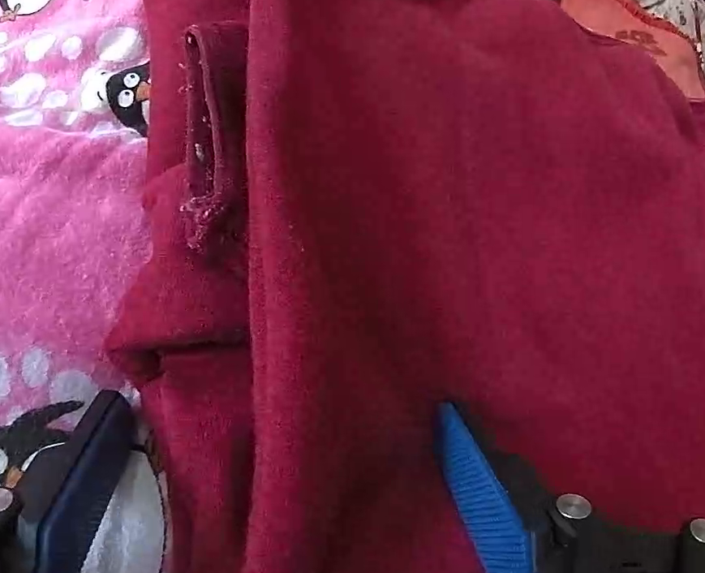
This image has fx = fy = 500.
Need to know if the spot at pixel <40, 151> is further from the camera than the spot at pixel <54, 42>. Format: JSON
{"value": false}
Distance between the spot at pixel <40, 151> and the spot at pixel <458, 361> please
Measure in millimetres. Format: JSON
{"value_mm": 132}
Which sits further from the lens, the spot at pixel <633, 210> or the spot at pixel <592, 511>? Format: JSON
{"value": "spot at pixel <633, 210>"}
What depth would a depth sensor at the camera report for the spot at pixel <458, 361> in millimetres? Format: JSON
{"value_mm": 120}
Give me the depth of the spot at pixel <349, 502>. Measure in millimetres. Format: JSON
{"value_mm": 95}
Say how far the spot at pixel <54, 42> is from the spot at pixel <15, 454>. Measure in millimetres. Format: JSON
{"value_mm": 155}
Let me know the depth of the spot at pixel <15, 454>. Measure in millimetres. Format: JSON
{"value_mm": 84}
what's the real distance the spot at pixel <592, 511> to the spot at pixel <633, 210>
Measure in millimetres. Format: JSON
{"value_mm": 118}
